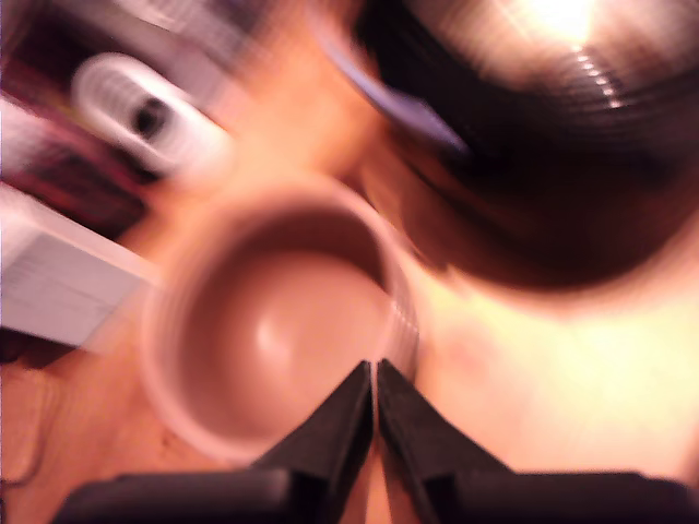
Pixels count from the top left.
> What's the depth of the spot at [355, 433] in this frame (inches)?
Somewhere near 3.8 in.
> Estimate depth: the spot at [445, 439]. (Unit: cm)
Depth: 8.9 cm.
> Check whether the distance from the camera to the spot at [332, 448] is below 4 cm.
Nope
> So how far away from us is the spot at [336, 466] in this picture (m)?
0.082 m or so.
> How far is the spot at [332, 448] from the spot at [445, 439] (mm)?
I'd say 20 mm.
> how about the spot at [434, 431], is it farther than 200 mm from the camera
Nope
